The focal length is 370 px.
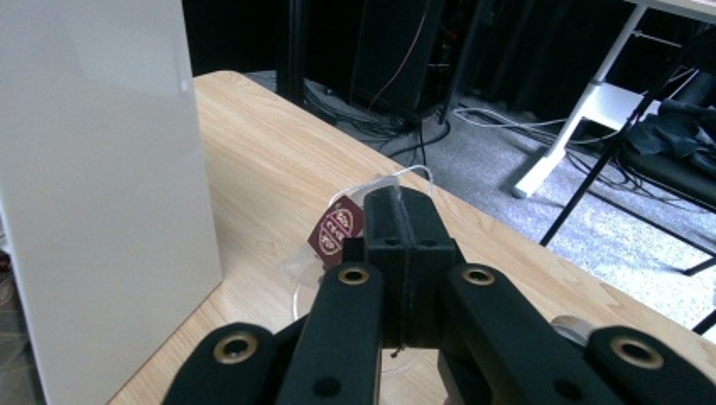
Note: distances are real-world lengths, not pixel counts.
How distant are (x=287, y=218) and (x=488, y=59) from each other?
1.933m

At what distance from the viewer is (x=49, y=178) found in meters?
0.131

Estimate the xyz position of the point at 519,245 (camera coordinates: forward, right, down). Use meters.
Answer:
(0.362, 0.160, 0.043)

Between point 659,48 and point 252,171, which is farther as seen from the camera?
point 659,48

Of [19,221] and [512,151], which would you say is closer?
[19,221]

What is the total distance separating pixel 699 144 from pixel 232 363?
1.197 meters

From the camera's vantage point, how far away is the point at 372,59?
1.473 m

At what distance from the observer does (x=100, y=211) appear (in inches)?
6.15

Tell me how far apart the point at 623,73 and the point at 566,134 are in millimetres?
336

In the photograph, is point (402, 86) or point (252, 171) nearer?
point (252, 171)

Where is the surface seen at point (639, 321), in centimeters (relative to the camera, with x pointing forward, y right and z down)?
(31.5, 24.4, 10.4)

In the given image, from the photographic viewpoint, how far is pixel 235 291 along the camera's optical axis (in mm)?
279

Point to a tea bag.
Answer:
(338,233)

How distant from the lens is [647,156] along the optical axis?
35.80 inches

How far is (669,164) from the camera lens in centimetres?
88.8

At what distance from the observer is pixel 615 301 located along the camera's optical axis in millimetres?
328

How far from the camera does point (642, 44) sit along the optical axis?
142.7 centimetres

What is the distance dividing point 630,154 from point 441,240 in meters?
1.085
